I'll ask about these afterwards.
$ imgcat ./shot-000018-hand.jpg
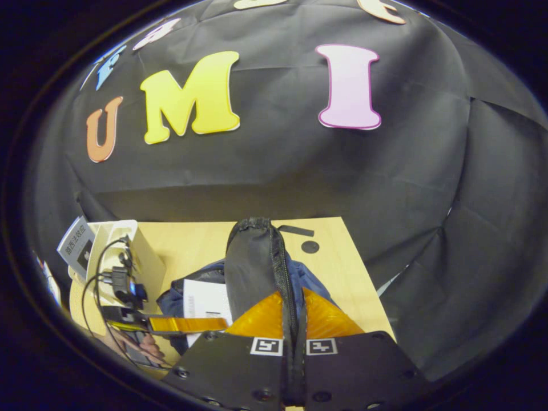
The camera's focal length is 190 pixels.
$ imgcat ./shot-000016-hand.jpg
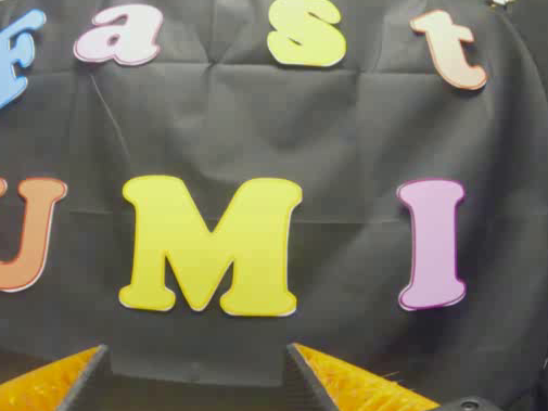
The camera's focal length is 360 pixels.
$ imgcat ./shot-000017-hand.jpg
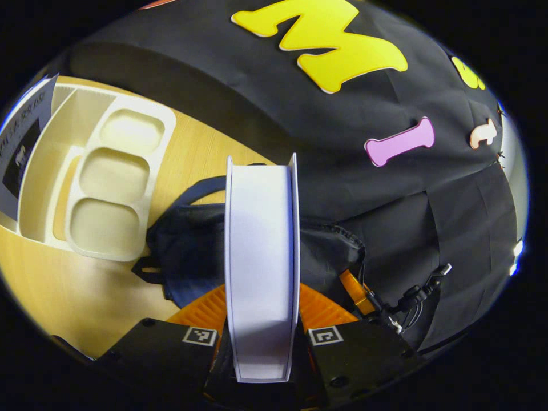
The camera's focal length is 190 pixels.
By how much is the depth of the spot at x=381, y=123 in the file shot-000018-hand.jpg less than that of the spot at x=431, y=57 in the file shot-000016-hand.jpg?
14.8 inches
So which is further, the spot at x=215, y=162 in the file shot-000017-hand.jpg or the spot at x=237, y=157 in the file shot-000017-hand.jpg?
the spot at x=237, y=157 in the file shot-000017-hand.jpg
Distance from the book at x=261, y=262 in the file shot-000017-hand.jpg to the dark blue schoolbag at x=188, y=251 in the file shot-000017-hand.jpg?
11.1 inches
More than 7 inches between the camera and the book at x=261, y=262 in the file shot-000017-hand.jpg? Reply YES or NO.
NO
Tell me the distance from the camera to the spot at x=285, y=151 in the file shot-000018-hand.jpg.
20.5 inches
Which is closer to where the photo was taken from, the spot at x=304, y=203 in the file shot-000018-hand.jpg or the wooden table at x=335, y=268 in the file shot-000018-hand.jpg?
the wooden table at x=335, y=268 in the file shot-000018-hand.jpg
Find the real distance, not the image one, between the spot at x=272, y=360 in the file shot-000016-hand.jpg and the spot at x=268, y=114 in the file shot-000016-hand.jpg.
22.6 inches
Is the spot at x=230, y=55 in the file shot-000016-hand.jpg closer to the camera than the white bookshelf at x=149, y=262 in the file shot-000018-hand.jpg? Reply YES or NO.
NO
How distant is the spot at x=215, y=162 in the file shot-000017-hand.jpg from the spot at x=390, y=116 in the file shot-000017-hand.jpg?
20.6 inches
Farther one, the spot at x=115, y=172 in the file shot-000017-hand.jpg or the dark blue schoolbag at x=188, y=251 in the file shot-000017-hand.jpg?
the dark blue schoolbag at x=188, y=251 in the file shot-000017-hand.jpg
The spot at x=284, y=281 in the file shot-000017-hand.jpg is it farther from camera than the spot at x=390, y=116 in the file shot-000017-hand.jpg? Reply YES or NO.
NO
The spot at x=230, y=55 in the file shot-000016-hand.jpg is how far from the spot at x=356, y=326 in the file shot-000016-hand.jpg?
28.3 inches
